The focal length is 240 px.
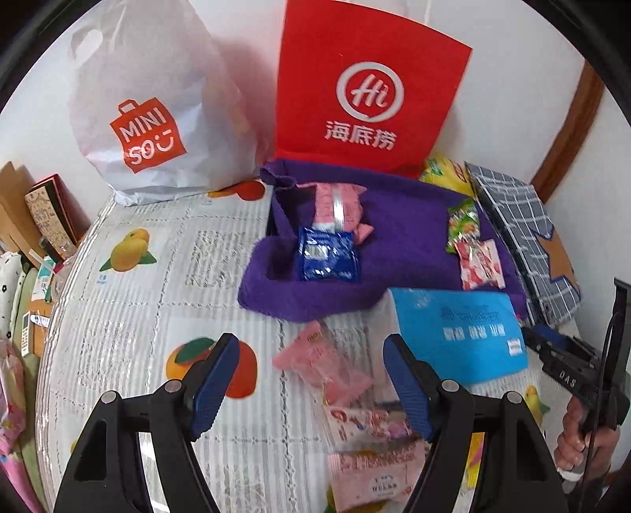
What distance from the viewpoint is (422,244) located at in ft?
0.967

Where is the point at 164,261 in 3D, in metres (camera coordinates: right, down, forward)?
(-0.164, -0.014, 0.234)

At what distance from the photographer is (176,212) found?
0.907 feet

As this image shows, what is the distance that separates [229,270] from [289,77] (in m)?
0.234

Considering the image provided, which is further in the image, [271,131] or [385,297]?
[271,131]

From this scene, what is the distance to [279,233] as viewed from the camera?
0.819 ft

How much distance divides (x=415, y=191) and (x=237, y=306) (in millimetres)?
304

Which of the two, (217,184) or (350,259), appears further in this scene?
(217,184)

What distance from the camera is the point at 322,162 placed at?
316 mm

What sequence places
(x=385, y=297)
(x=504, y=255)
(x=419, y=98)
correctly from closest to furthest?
(x=385, y=297)
(x=419, y=98)
(x=504, y=255)

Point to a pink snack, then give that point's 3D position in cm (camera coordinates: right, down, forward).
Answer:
(323,365), at (0.9, 7.0, 17.7)

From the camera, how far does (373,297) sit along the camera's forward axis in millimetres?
211

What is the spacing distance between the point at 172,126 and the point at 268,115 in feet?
0.565

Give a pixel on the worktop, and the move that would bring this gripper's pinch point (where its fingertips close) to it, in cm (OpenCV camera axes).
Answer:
(130, 316), offset (-18.2, 0.7, 6.2)

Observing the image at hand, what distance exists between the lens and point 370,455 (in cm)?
14.8

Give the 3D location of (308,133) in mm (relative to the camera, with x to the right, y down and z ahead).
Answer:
(-4, -186, 281)

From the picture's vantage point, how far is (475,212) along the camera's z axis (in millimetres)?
268

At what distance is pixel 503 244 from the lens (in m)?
0.279

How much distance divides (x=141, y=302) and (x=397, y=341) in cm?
23.6
